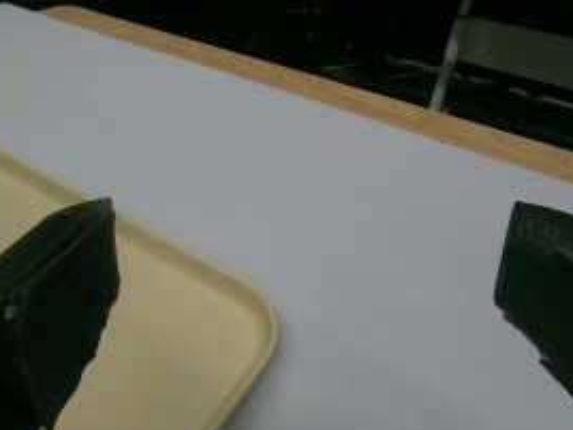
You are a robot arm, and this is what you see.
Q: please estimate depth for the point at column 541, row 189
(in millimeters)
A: Maybe 360 millimeters.
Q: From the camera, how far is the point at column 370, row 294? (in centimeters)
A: I'd estimate 26.3 centimeters.
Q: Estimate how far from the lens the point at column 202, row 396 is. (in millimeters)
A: 205 millimeters.
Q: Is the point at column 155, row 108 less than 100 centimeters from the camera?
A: Yes
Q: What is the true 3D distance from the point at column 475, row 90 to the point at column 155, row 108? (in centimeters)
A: I'd say 182.1 centimeters.
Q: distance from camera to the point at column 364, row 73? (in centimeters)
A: Estimated at 180.5 centimeters.
